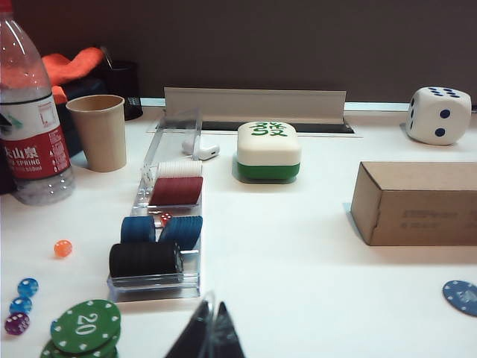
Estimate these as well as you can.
Q1. is the gripper right of the white-and-green case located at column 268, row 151
(yes/no)
A1. no

Q2. the 3d offset from hand to the green chip in hand frame
A2. 3.4 in to the left / 3.7 in down / 2.7 in forward

Q3. how far is the box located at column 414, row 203 off the gripper centerline, left or right?
A3. 6.7 in to the right

Q4. how far in front of the tool tip is the box, along the approach
A4. 8.4 in

Q5. how far till the fingertips are even with the white-and-green case
A5. 13.1 in

